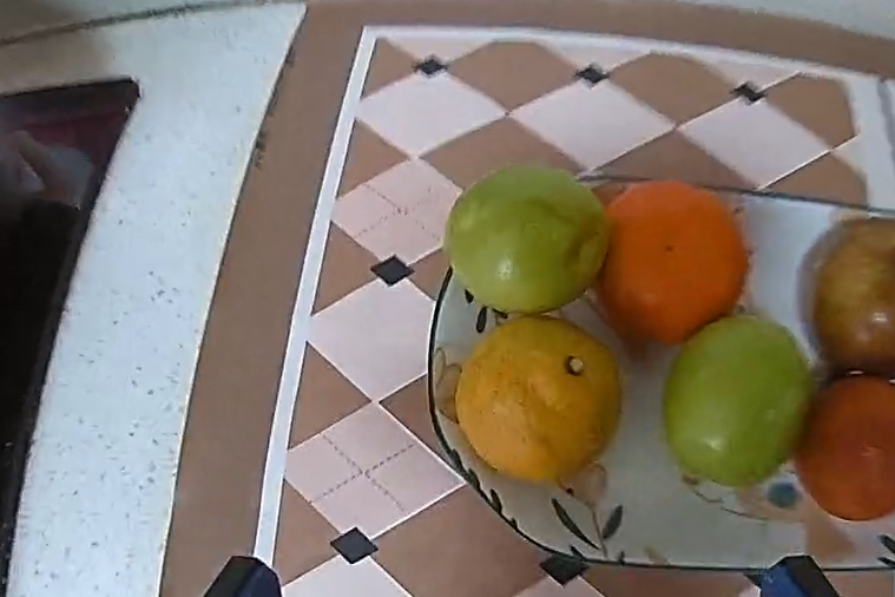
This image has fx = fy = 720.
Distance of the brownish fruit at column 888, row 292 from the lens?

9.6 inches

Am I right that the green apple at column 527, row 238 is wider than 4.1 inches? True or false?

False

